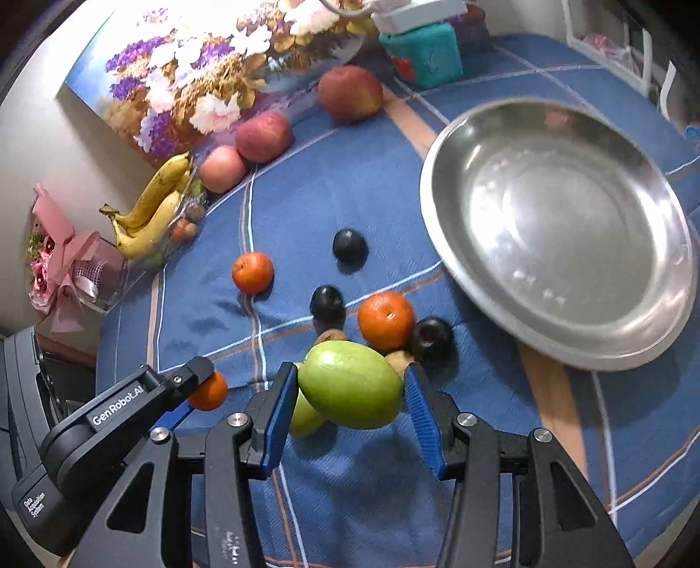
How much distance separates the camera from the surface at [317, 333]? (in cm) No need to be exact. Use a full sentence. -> From the lens, the surface at [317, 333] is about 21 cm away.
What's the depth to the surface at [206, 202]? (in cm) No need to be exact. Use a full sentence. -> Along the camera's viewing axis, the surface at [206, 202] is 35 cm out.
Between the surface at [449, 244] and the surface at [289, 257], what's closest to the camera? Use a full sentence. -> Looking at the surface at [449, 244] and the surface at [289, 257], what sits nearer the lens is the surface at [449, 244].
